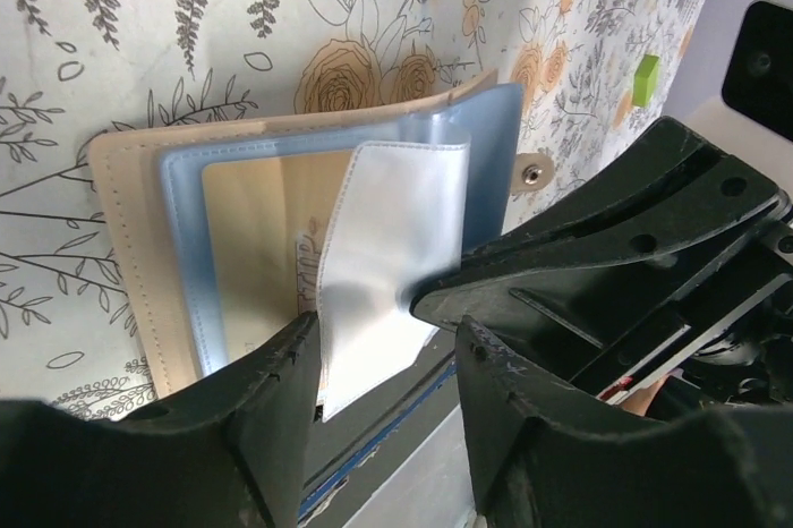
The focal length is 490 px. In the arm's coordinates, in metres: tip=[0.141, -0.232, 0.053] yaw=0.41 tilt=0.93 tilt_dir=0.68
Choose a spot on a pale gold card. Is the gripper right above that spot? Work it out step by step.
Pale gold card: pixel (256, 239)
Going straight down, the gripper lands at: (363, 309)
Gap right in the image ≈ -0.018 m
Gap up in the image ≈ 0.026 m
Image right, in the arm's axes = (cos(yaw), sin(yaw)) = (cos(0.41), sin(0.41)) = (0.917, 0.399)
Image up, in the arm's axes = (-sin(yaw), cos(yaw)) = (-0.399, 0.917)
Move = gap right * image right + gap up * image up = -0.018 * (0.917, 0.399) + 0.026 * (-0.399, 0.917) = (-0.027, 0.017) m
Goal = tip + move = (0.141, -0.232) + (-0.027, 0.017) = (0.114, -0.215) m
Distance to move = sqrt((-0.027)^2 + 0.017^2) = 0.032 m
Lined up (within 0.02 m)? 0.032 >= 0.02, so no
